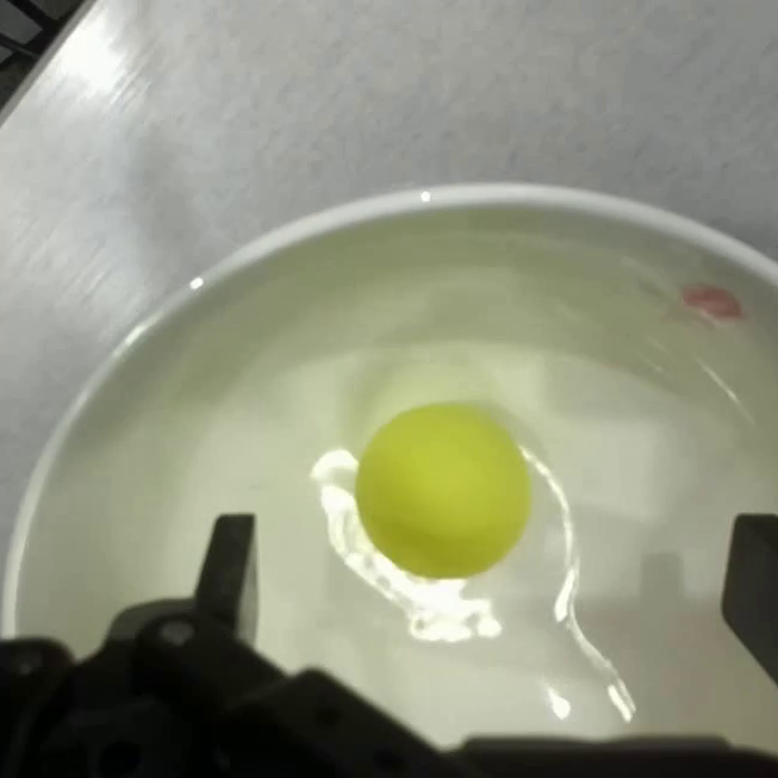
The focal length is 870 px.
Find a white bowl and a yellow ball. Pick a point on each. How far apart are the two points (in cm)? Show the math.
White bowl: at (704, 403), depth ≈ 18.5 cm
Yellow ball: at (440, 492), depth ≈ 18.7 cm
Offset across the image ≈ 5.9 cm
Depth offset = 18.7 − 18.5 = 0.2 cm
Straight-line distance = √(offset across the image² + depth offset²) = √(5.9² + 0.2²) = 5.9 cm
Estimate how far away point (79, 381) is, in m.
0.23
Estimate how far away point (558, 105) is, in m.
0.20
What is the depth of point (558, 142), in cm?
20.7
